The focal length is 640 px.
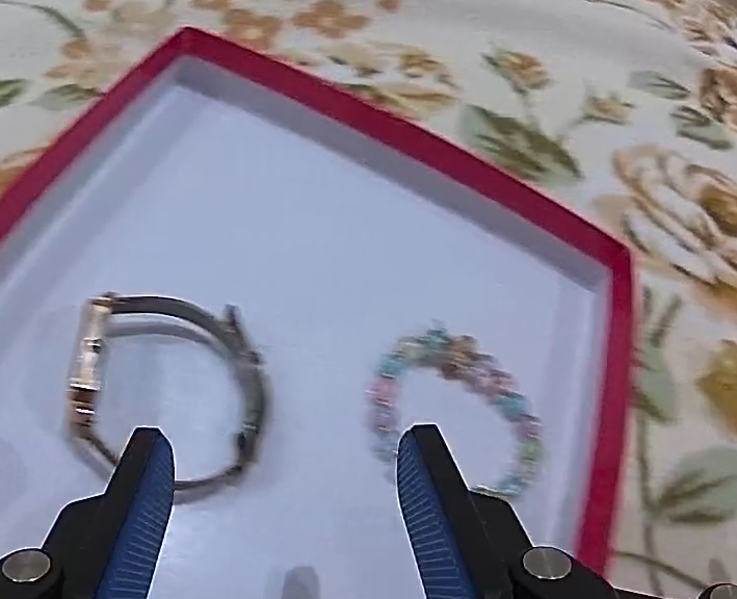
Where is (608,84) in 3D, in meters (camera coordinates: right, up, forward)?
(0.148, 0.126, 0.353)

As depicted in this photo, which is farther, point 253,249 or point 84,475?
point 253,249

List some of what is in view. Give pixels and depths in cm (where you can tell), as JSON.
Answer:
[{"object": "metal wristwatch", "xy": [161, 391], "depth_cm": 18.5}, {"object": "shallow red-edged box", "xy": [615, 360], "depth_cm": 23.0}, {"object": "pastel beaded bracelet", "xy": [452, 412]}]

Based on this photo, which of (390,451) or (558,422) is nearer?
(390,451)

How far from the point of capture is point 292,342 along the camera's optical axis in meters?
0.21

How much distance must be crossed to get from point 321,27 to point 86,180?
154mm

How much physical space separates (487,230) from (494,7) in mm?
170

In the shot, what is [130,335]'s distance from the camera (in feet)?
0.62

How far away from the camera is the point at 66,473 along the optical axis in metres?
0.16

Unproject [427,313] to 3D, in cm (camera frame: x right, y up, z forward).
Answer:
(2.2, -0.5, 23.3)

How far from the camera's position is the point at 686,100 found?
1.249 ft

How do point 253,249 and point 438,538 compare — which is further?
point 253,249

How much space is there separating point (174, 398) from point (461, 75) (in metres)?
0.22

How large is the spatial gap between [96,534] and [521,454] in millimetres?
164

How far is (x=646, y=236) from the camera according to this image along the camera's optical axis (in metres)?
0.29

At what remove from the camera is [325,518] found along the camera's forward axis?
0.597 ft

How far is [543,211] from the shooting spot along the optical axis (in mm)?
259

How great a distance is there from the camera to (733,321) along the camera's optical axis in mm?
282
